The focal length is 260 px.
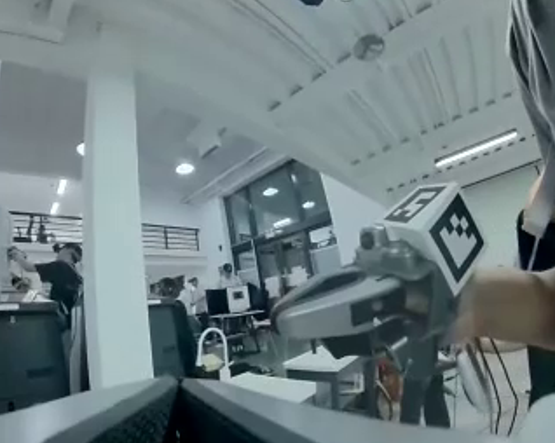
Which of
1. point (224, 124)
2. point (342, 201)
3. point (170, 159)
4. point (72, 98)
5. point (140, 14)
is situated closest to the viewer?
point (140, 14)

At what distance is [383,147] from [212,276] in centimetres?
422.8

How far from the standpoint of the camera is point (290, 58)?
6.405 ft

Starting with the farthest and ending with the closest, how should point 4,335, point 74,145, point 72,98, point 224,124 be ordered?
point 74,145, point 72,98, point 224,124, point 4,335

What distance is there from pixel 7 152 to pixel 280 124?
3.974 metres

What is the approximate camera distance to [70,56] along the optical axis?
104.1cm

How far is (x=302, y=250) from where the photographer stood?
630.5 cm

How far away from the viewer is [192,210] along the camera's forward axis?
244.49 inches

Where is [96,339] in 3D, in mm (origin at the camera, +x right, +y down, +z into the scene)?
(-631, 433, 739)

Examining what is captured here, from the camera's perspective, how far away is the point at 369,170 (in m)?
4.176

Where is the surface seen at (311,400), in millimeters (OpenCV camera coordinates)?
(217, 835, 1153)

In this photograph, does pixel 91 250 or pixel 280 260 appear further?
pixel 280 260

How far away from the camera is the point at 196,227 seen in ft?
19.965

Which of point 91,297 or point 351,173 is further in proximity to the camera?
point 351,173

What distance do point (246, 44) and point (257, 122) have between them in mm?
632

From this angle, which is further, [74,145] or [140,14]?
[74,145]

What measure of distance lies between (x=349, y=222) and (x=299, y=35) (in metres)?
4.215

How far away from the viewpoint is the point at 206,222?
20.557 ft

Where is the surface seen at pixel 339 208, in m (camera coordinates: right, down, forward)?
(1.272, -0.273, 5.747)

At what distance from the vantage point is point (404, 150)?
3.782 meters

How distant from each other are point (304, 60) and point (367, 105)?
1027 millimetres

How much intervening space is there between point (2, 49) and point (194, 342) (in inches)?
84.19

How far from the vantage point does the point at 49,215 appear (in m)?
3.645
